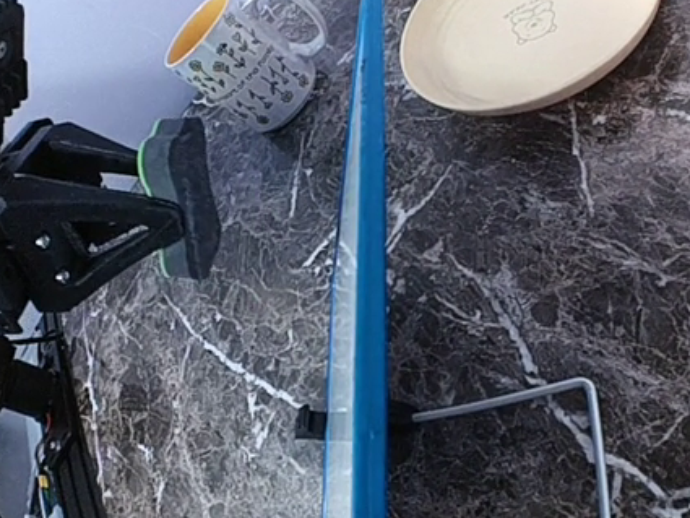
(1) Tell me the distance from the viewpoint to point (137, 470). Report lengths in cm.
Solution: About 44.1 centimetres
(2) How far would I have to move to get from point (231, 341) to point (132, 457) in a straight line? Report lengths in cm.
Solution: About 15.6 centimetres
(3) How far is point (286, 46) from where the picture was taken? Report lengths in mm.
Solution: About 479 millimetres
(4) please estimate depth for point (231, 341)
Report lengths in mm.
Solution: About 424 millimetres
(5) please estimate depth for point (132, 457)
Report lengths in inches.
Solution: About 17.9 inches
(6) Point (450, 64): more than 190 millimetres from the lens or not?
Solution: Yes
